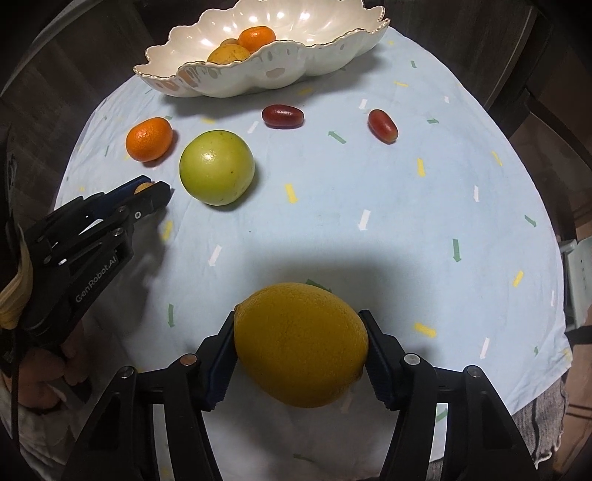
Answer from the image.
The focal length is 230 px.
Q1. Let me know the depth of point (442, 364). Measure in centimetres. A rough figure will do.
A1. 11 cm

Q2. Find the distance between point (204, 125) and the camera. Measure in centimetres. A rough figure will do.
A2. 17 cm

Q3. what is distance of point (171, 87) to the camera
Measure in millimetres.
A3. 135 mm

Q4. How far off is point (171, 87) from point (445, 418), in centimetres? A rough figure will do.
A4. 33 cm

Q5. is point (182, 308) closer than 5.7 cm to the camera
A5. No

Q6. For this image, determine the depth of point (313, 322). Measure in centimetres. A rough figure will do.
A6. 8 cm

